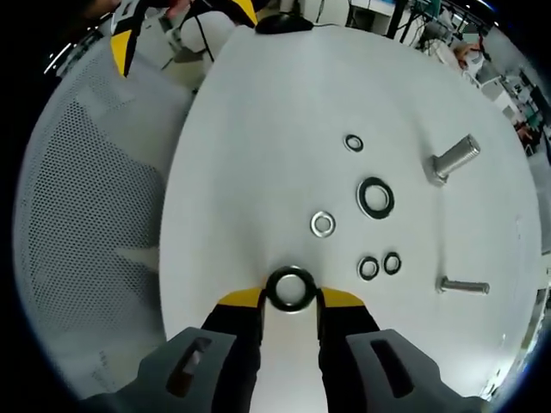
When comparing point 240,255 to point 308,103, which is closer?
point 240,255

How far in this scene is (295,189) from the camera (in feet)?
0.45

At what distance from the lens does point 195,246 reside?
13.1cm

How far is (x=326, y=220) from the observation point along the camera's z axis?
0.433 feet

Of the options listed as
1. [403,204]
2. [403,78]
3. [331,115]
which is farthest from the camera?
[403,78]

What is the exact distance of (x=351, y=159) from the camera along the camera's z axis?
14.3cm

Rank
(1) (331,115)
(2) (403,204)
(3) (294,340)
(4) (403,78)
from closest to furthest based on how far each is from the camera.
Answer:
(3) (294,340), (2) (403,204), (1) (331,115), (4) (403,78)

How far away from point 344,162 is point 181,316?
189 mm

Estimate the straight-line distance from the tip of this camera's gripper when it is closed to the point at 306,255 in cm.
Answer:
3.3

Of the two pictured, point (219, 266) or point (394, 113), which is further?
point (394, 113)

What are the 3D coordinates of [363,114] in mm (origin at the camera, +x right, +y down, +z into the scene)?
(83, -98, 155)

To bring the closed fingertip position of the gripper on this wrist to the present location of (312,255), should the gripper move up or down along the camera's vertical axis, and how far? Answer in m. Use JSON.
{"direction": "up", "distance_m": 0.030}

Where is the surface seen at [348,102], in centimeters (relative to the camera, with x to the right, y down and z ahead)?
(7.0, -11.4, 16.0)

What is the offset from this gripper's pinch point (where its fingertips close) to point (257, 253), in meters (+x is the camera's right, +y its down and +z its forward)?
(-0.021, -0.031, 0.003)

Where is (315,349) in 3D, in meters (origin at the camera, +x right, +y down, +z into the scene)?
(0.026, 0.107, 0.110)

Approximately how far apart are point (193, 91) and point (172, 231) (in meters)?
0.18

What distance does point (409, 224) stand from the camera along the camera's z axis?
0.421 feet

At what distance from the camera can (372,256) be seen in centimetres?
12.4

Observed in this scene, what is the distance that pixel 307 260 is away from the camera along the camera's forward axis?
0.414ft

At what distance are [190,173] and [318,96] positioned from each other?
147 mm

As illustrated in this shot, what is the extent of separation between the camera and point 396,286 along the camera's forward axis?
0.386 feet

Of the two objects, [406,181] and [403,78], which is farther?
[403,78]

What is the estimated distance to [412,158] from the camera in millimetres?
143

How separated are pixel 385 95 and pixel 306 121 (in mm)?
120

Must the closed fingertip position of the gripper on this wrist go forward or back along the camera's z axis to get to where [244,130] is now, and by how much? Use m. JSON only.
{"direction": "forward", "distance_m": 0.028}

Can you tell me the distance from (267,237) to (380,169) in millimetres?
112

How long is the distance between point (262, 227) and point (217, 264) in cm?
4.4
